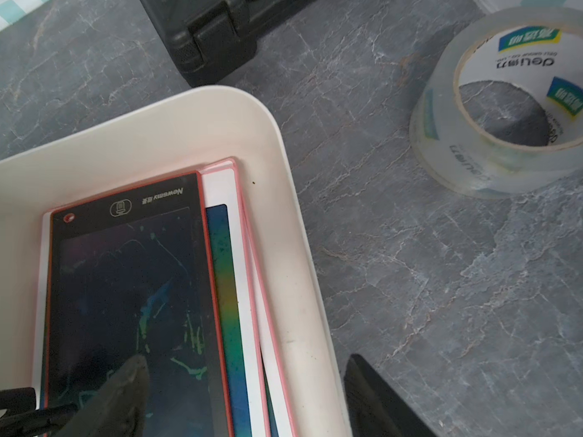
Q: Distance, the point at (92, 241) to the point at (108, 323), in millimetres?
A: About 67 millimetres
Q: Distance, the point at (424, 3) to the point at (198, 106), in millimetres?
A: About 223 millimetres
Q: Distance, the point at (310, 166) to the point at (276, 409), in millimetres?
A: About 169 millimetres
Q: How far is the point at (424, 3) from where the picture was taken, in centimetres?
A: About 26.8 centimetres
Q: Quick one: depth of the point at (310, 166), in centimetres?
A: About 24.0 centimetres
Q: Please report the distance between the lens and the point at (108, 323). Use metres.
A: About 0.203 metres
